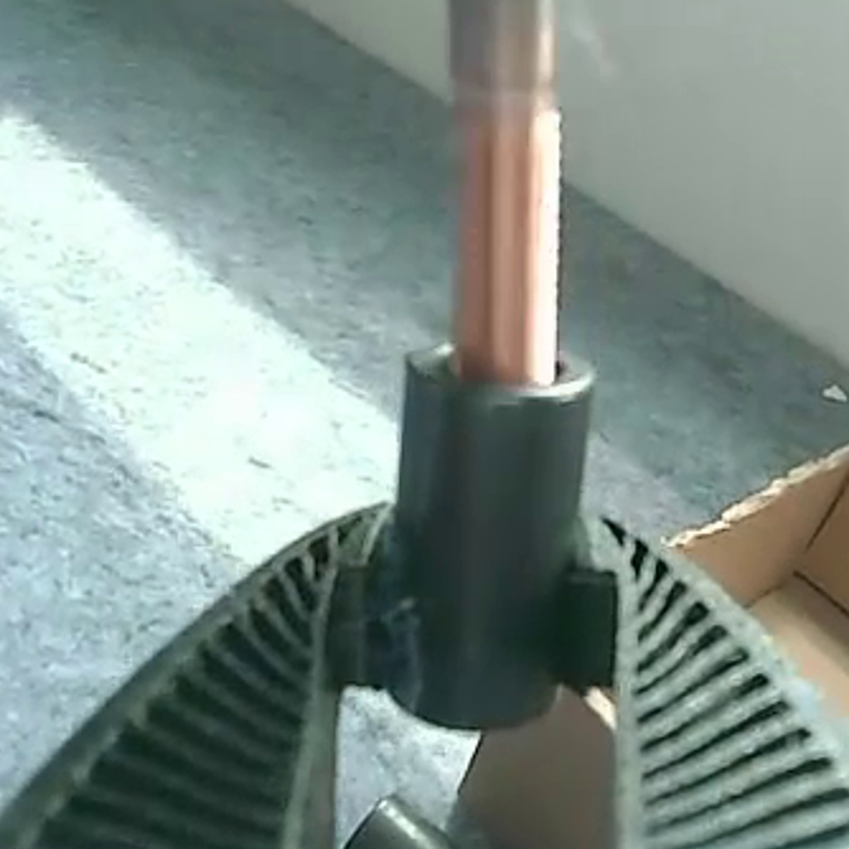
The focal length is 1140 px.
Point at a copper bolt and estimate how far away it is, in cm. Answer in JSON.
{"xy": [504, 100], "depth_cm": 10.4}
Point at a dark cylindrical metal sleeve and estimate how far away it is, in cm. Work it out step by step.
Location: (494, 456)
Edge pixels: (393, 532), (575, 551)
Span in pixels = √((575 − 393)² + (551 − 532)²) = 183 px
Actual span ≈ 1.8 cm
Depth = focal length × actual span ÷ span in pixels = 1140 × 1.8 ÷ 183 = 11.2 cm
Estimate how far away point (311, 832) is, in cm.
8.4
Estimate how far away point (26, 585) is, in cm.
26.6
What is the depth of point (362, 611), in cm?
11.2
